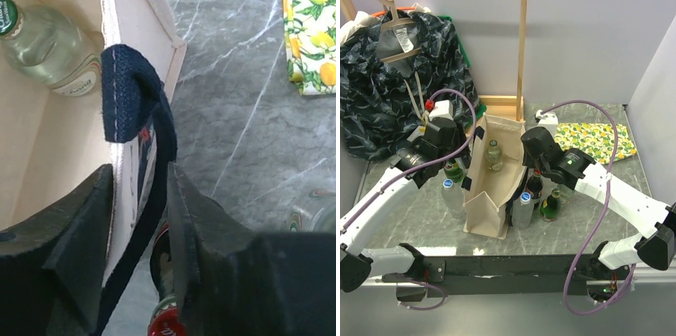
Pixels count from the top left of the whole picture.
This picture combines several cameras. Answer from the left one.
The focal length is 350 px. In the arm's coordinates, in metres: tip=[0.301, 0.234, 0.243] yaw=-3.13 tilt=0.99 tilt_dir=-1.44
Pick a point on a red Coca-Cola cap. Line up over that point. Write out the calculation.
Red Coca-Cola cap: at (171, 331)
Spot straight below the gripper: (138, 173)
Error right in the picture: about 0.014 m
Error up in the picture: about -0.062 m
Picture right, in the arm's axes = (cos(yaw), sin(yaw)) = (cos(-3.13), sin(-3.13)) = (-1.000, -0.012)
Picture up, in the arm's axes = (-sin(yaw), cos(yaw)) = (0.012, -1.000)
Move = error right * picture right + error up * picture up = 0.014 * (-1.000, -0.012) + (-0.062) * (0.012, -1.000) = (-0.015, 0.062) m
Goal = tip + move = (0.301, 0.234) + (-0.015, 0.062) = (0.286, 0.296) m
Length of the move = sqrt((-0.015)^2 + 0.062^2) = 0.064 m
Lined up before the move (within 0.02 m)? 0.064 >= 0.02, so no
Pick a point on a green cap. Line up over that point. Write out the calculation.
Green cap: at (0, 16)
Spot straight below the gripper: (138, 173)
Error right in the picture: about -0.110 m
Error up in the picture: about 0.102 m
Picture right, in the arm's axes = (cos(yaw), sin(yaw)) = (cos(-3.13), sin(-3.13)) = (-1.000, -0.012)
Picture up, in the arm's axes = (-sin(yaw), cos(yaw)) = (0.012, -1.000)
Move = error right * picture right + error up * picture up = -0.110 * (-1.000, -0.012) + 0.102 * (0.012, -1.000) = (0.111, -0.101) m
Goal = tip + move = (0.301, 0.234) + (0.111, -0.101) = (0.412, 0.133) m
Length of the move = sqrt(0.111^2 + (-0.101)^2) = 0.150 m
Lined up before the move (within 0.02 m)? 0.150 >= 0.02, so no
